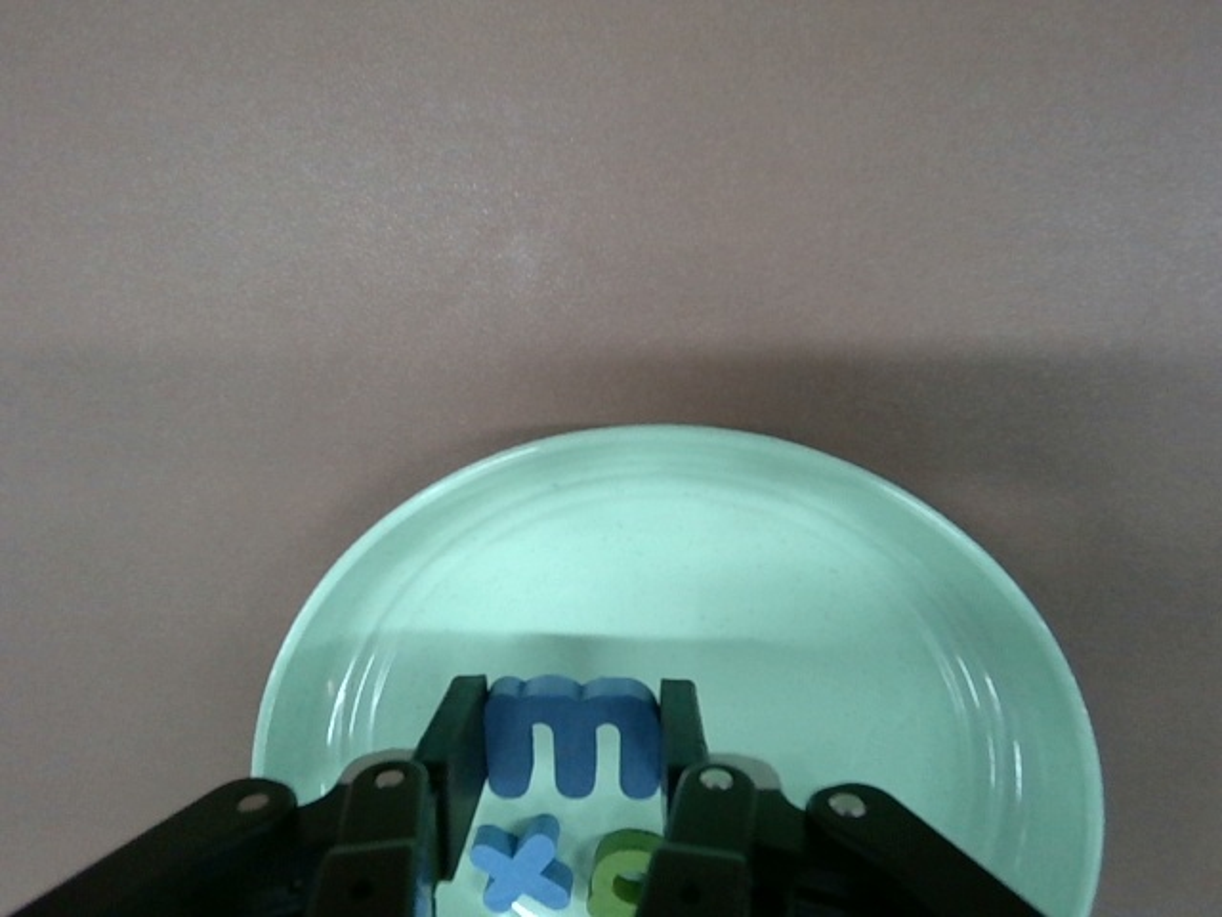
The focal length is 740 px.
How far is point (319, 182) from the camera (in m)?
0.176
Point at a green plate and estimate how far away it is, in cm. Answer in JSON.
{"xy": [854, 644], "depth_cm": 18.4}
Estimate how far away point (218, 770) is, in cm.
21.0
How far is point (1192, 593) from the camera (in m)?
0.180
